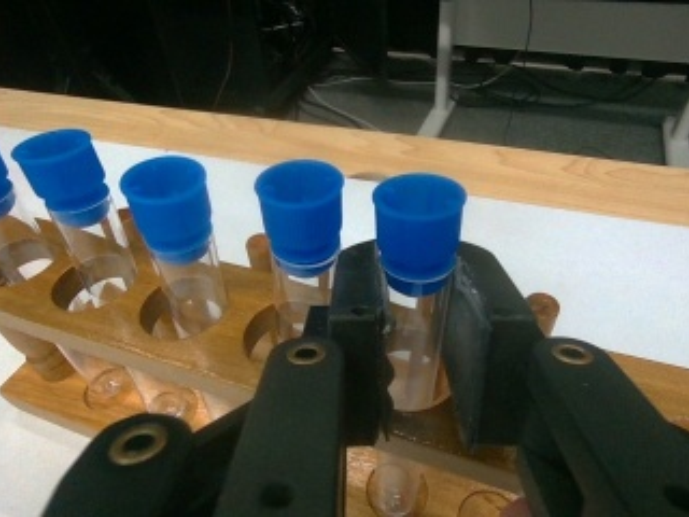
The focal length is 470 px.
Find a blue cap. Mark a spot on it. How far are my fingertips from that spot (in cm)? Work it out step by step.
Where the fingertips would meet: pixel (401, 284), depth ≈ 11.2 cm
Blue cap: pixel (418, 199), depth ≈ 7.2 cm
Forward = object depth - fingertip depth = 7.2 - 11.2 = -4.0 cm
Right of the fingertips ≈ -0.1 cm
Down from the fingertips ≈ -1.5 cm
Total distance = √(forward² + right² + down²) = √((-4.0)² + (-0.1)² + (-1.5)²) = 4.3 cm
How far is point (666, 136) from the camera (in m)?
1.458
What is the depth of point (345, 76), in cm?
198.3
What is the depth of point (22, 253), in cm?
12.8
